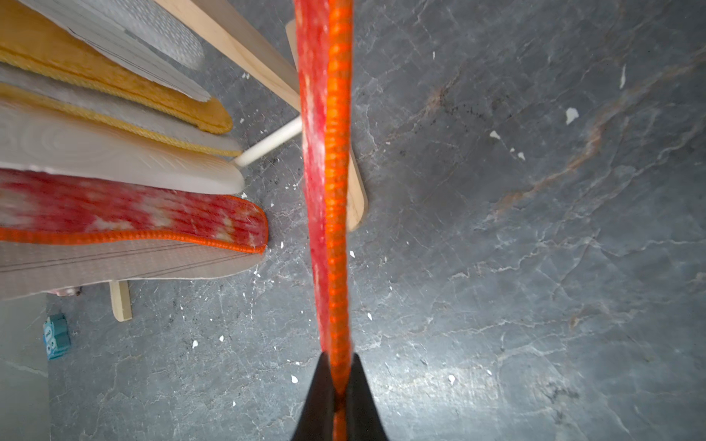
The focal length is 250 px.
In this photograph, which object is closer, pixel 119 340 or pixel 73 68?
pixel 73 68

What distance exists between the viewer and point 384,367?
235 mm

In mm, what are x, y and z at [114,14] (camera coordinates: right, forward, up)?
(-196, 198, 158)

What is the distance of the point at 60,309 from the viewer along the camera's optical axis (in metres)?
0.486

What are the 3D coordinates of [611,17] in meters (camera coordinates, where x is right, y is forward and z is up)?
(0.182, 0.188, 0.134)

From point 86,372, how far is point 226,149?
0.507 metres

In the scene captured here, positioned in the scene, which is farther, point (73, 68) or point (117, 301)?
point (117, 301)

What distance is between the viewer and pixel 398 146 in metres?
0.241

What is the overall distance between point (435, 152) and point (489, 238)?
0.264 ft

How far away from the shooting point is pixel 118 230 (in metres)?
0.162

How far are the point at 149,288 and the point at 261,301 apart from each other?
0.223 m

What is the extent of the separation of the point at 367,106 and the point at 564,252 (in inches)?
7.83

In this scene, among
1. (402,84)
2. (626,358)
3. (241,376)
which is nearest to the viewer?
(626,358)

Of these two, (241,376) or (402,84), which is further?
(241,376)

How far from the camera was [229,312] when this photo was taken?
312 mm

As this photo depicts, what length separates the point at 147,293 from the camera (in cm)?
37.8

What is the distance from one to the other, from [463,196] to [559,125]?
0.080m

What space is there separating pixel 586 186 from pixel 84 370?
0.756 m

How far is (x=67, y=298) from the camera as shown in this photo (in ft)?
1.568

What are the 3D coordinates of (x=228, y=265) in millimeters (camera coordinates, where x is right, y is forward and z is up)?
(-119, 235, -40)

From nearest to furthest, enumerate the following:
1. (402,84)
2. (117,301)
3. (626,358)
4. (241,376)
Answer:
(626,358)
(402,84)
(241,376)
(117,301)

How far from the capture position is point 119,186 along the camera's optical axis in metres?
0.170

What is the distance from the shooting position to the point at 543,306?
0.194 m
